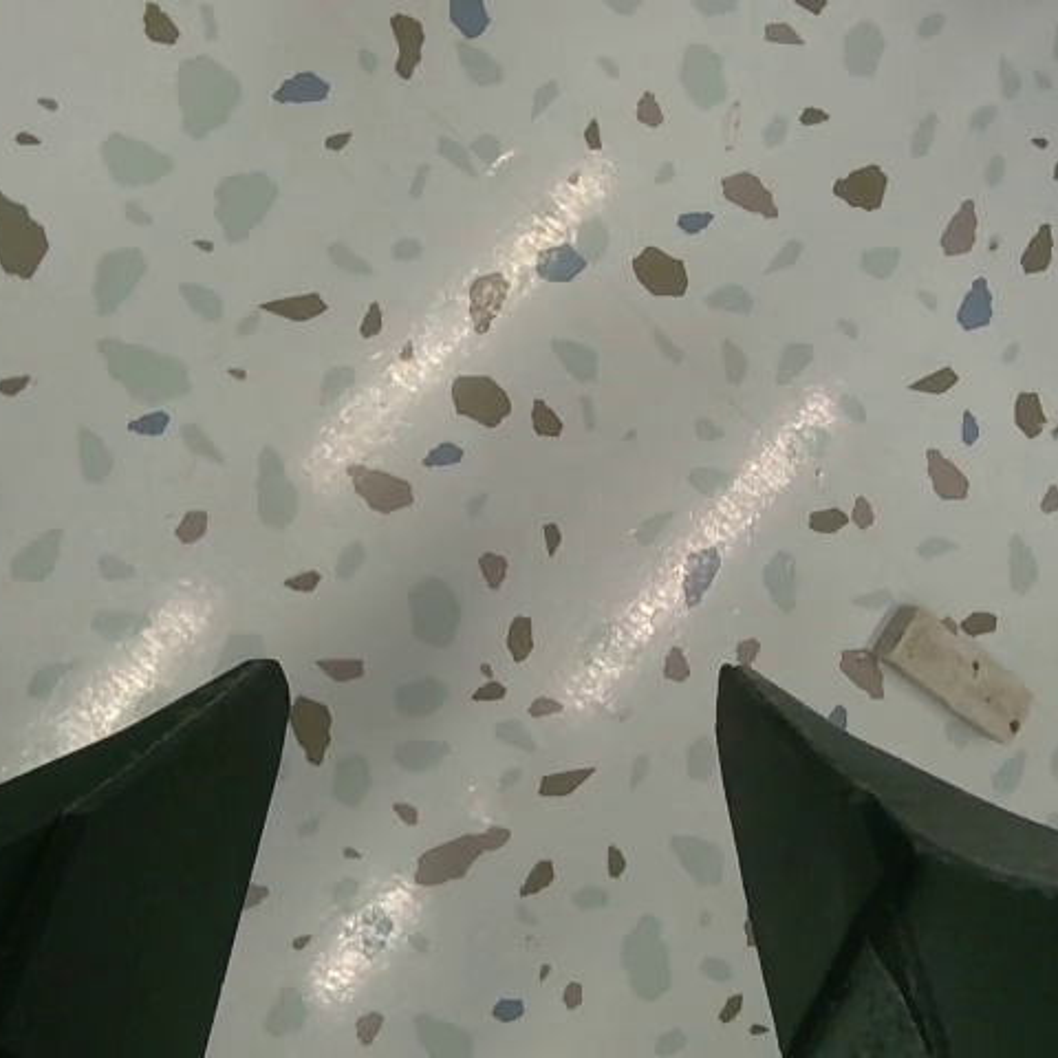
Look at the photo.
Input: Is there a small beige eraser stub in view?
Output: Yes.
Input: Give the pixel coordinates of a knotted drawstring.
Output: The camera can't see the knotted drawstring from here.
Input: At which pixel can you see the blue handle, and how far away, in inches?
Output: I don't see any blue handle in this image.
